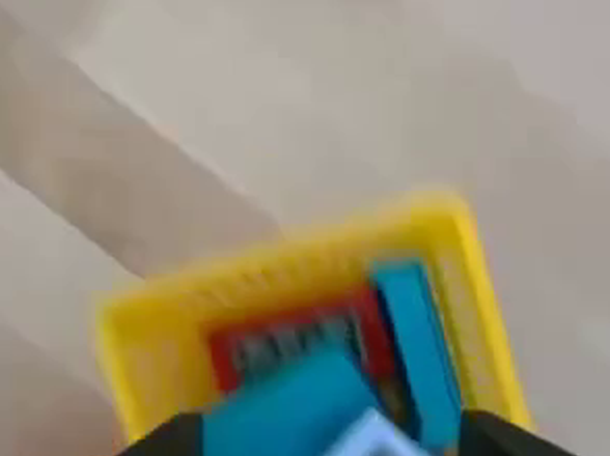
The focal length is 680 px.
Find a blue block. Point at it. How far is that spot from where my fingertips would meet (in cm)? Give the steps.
Where the fingertips would meet: pixel (340, 444), depth: about 10.9 cm
Blue block: pixel (399, 278), depth: about 21.2 cm
Forward = object depth - fingertip depth = 21.2 - 10.9 = 10.3 cm
Right of the fingertips: about 2.8 cm
Down from the fingertips: about -3.5 cm
Total distance = sqrt(forward^2 + right^2 + down^2) = sqrt(10.3^2 + 2.8^2 + (-3.5)^2) = 11.2 cm
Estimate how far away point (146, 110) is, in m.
0.249
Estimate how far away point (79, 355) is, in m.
0.258
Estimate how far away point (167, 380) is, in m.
0.218
